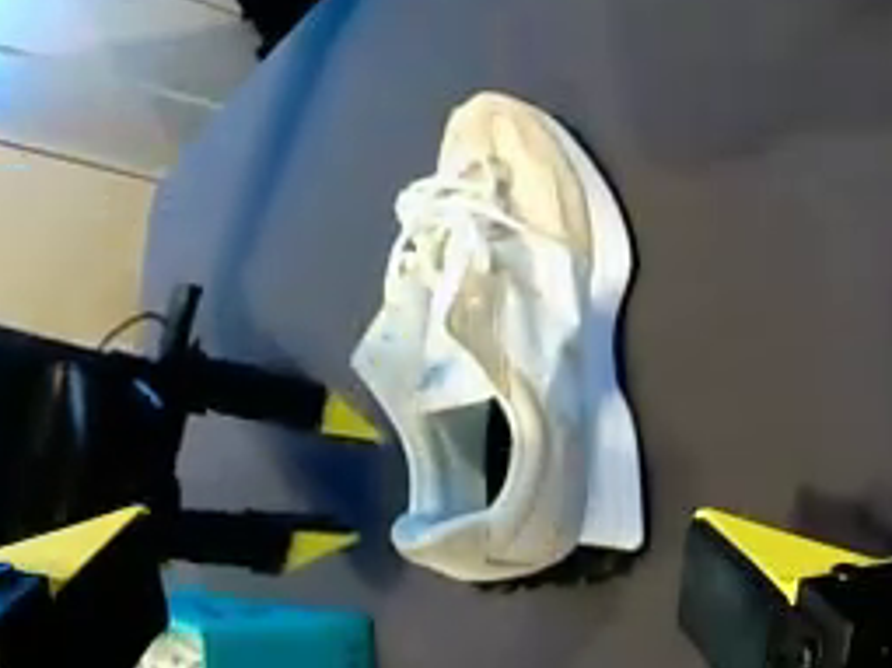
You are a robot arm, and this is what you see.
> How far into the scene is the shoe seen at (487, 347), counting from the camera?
about 33.8 centimetres
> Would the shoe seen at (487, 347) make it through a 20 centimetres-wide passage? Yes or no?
yes
